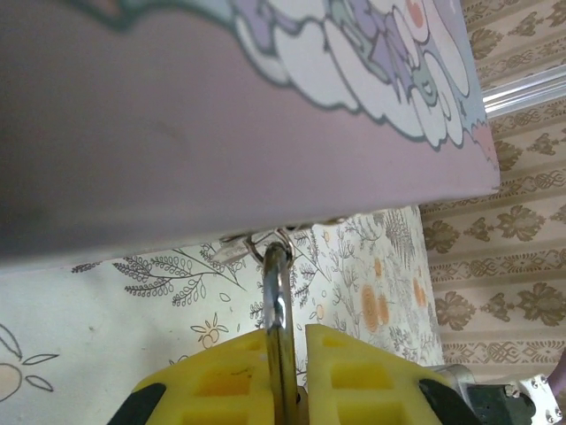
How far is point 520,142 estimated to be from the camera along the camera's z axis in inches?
25.81

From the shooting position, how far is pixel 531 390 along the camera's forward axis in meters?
0.154

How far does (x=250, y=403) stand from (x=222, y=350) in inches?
0.77

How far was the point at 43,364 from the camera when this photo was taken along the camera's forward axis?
80 mm

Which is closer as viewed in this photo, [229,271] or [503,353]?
[229,271]

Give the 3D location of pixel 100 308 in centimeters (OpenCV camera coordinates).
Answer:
(-5.1, 2.6, 9.5)

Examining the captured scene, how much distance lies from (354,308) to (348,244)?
5.0 centimetres

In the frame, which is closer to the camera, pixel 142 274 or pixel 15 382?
pixel 15 382

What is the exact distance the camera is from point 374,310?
0.977 ft

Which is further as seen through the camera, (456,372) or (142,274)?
(456,372)

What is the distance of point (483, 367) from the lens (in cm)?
56.1

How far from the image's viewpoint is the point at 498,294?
58.7 cm

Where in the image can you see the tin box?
(221, 115)

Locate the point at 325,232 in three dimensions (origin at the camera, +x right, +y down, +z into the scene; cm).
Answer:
(2.7, 1.3, 24.0)

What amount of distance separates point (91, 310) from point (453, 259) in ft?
2.187

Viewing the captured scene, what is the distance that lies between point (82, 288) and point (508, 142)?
77.1cm

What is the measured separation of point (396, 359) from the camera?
2.75 inches

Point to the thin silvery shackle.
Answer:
(276,283)

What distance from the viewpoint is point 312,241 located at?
220 mm
